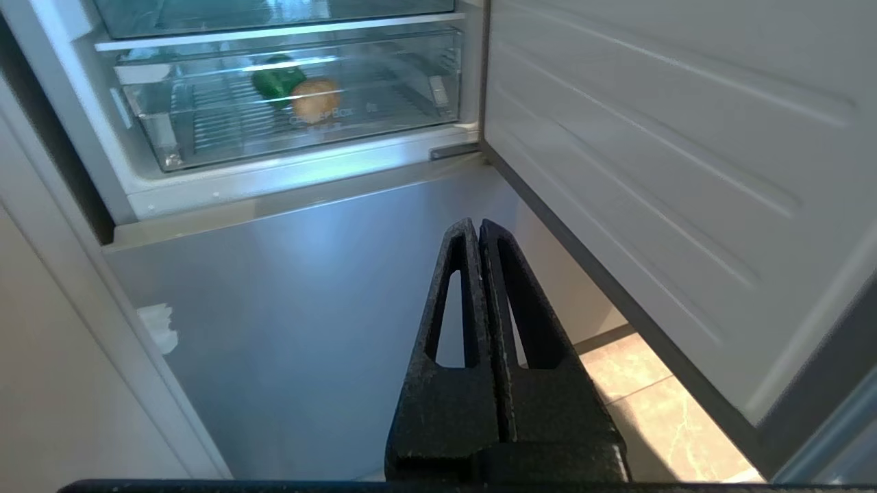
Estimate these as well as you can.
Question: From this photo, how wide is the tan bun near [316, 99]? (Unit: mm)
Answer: 70 millimetres

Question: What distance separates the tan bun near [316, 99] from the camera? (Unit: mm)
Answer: 658 millimetres

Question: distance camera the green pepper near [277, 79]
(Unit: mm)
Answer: 622 millimetres

